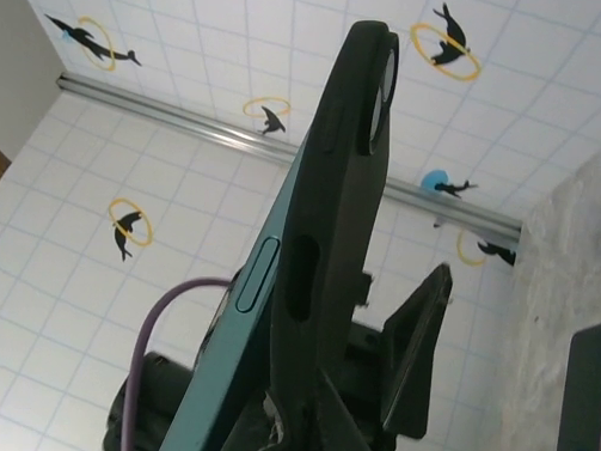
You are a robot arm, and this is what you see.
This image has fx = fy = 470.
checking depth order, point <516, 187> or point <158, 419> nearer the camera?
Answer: Point <158, 419>
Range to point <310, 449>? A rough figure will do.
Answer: About 8 cm
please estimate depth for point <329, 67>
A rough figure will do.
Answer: About 69 cm
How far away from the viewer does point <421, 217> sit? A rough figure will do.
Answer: About 89 cm
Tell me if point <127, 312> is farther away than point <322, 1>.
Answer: Yes
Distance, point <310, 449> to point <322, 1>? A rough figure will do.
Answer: About 60 cm
